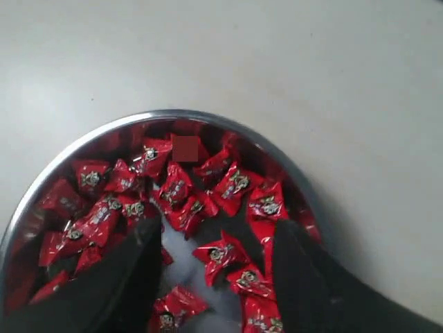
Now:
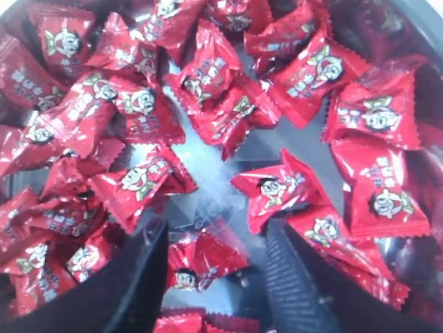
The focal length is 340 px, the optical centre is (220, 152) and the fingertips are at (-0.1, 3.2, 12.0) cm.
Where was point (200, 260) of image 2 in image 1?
[175, 305]
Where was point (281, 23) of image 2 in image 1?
[213, 159]
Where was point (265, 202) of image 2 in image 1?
[213, 264]
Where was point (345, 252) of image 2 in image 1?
[259, 289]
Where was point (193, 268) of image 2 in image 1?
[171, 311]
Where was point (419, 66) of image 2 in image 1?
[282, 178]
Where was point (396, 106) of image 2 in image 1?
[276, 200]
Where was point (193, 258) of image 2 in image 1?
[171, 304]
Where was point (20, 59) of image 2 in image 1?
[65, 190]
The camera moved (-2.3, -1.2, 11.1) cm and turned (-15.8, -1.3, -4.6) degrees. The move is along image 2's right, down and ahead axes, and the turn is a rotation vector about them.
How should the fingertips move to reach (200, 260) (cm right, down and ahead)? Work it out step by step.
In image 1: (175, 305)
Lens distortion: small
Corrected for the turn = (175, 305) rotated by (15.8, 1.3, 4.6) degrees = (178, 199)
Parallax in y = 199 - 260 = -61 px
Pixels from centre = 199 - 152 = 47 px
Depth = (focal length · move down - pixels from centre · move ahead) / parallax = (340 · (-1.2) - 47 · 11.1) / (-61) = (-408 - 521.7) / (-61) = -929.7 / (-61) = 15.2 cm
Right of the camera = (x - centre x) · depth / focal length = (200 - 220) · 15.2 / 340 = -0.9 cm
Down from the camera = (y - centre y) · depth / focal length = (260 - 152) · 15.2 / 340 = 4.8 cm
Offset = (right, down, depth) - fingertips = (-0.9, 4.8, 15.2) - (-0.1, 3.2, 12.0) = (-0.8, 1.6, 3.2) cm
Between the fingers? no
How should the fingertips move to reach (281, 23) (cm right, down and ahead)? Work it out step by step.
In image 1: (213, 159)
Lens distortion: small
Corrected for the turn = (213, 159) rotated by (15.8, 1.3, 4.6) degrees = (224, 63)
Parallax in x = 224 - 281 = -57 px
Pixels from centre = 224 - 220 = 4 px
Depth = (focal length · move right - pixels from centre · move ahead) / parallax = (340 · (-2.3) - 4 · 11.1) / (-57) = (-782 - 44.4) / (-57) = -826.4 / (-57) = 14.5 cm
Right of the camera = (x - centre x) · depth / focal length = (281 - 220) · 14.5 / 340 = 2.6 cm
Down from the camera = (y - centre y) · depth / focal length = (23 - 152) · 14.5 / 340 = -5.5 cm
Offset = (right, down, depth) - fingertips = (2.6, -5.5, 14.5) - (-0.1, 3.2, 12.0) = (2.7, -8.7, 2.5) cm
Between the fingers? no
